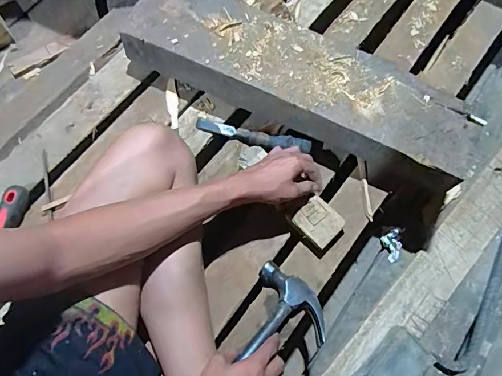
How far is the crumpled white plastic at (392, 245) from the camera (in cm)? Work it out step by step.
Opposite edges: (390, 228), (393, 263)
True span ≈ 6.2 cm
Span in pixels = √((393 - 390)² + (263 - 228)²) = 35 px
Focal length ≈ 380 px
Distance from the camera = focal length · true span / span in pixels = 380 · 6.2 / 35 = 67.3 cm
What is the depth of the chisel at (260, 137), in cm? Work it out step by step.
Opposite edges: (195, 125), (311, 149)
True span ≈ 19.4 cm
Span in pixels = √((311 - 195)² + (149 - 125)²) = 118 px
Distance from the camera = focal length · true span / span in pixels = 380 · 19.4 / 118 = 62.5 cm
